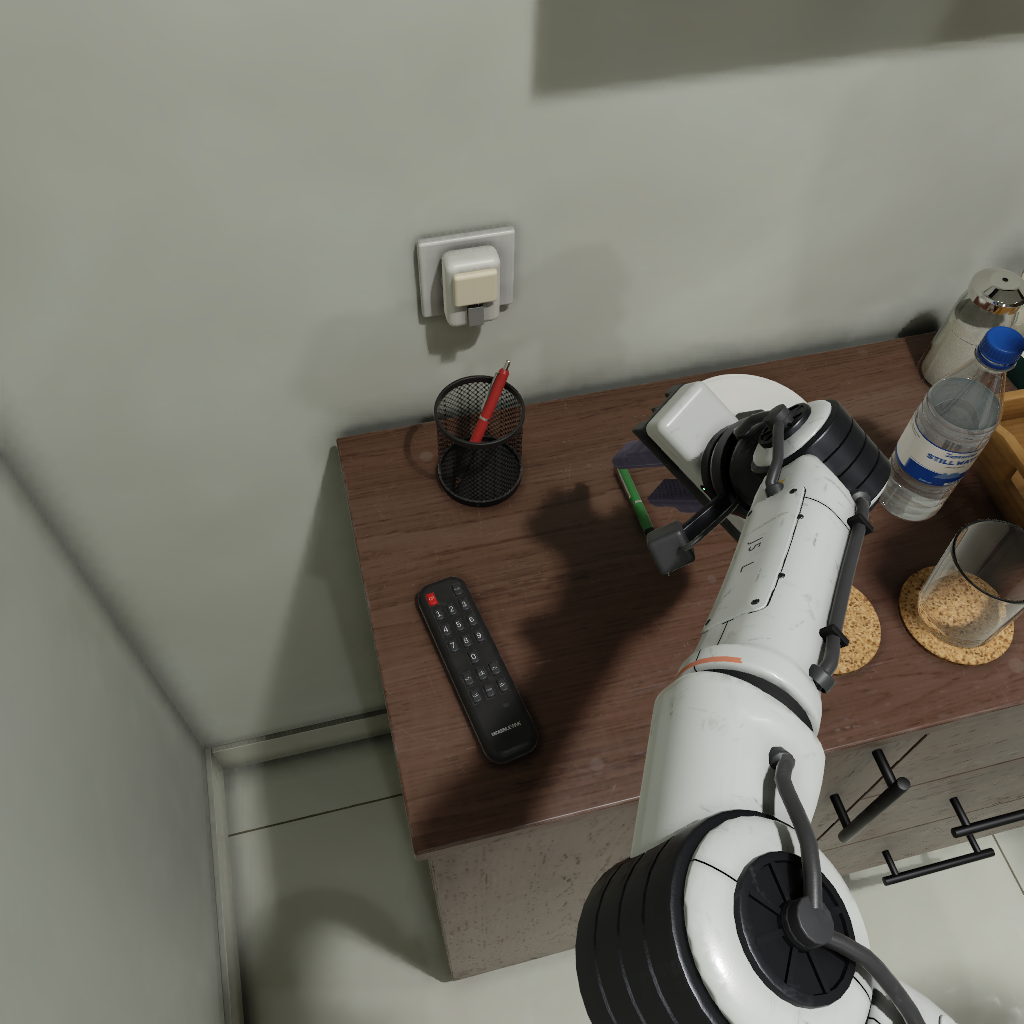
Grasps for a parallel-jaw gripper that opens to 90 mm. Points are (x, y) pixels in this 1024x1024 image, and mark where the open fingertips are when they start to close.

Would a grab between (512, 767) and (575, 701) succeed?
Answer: No

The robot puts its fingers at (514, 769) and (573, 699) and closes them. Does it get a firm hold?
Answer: No

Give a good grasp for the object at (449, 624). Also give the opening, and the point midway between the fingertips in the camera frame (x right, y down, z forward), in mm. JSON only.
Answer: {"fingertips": [[438, 683], [510, 654]], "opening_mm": 67, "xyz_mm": [-32, 134, 810]}

